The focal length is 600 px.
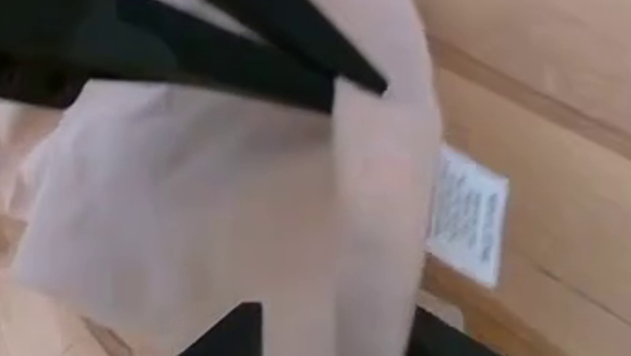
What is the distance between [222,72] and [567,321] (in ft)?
0.34

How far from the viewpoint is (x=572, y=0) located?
188mm

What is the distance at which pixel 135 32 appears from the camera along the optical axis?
0.420ft

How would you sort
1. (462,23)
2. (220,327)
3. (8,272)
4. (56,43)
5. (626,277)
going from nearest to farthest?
(220,327) → (56,43) → (626,277) → (462,23) → (8,272)

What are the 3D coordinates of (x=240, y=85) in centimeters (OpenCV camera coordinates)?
(-1.7, -2.0, 13.4)

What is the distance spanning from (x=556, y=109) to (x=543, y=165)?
0.02 meters

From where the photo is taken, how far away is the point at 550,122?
0.576 feet

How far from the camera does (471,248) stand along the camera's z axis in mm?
173

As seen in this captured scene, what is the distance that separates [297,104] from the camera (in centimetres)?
13.8

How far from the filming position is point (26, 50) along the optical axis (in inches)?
4.83

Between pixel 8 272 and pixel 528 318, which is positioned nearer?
pixel 528 318

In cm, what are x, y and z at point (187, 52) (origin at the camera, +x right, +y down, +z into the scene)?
(-2.8, -2.7, 13.1)

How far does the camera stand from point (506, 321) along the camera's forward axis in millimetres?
158

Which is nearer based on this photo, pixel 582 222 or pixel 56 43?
pixel 56 43

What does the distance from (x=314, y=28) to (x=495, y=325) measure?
0.296ft

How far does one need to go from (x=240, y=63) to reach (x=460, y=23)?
0.10 meters

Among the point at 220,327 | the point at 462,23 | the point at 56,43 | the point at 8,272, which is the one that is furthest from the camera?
the point at 8,272

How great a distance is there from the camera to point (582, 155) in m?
0.17

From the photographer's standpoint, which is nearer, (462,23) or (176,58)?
(176,58)

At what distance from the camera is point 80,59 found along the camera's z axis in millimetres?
127

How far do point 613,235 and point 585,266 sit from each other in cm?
1.0

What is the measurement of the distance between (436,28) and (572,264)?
96 mm

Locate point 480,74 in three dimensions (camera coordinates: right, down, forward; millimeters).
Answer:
(52, -32, 195)
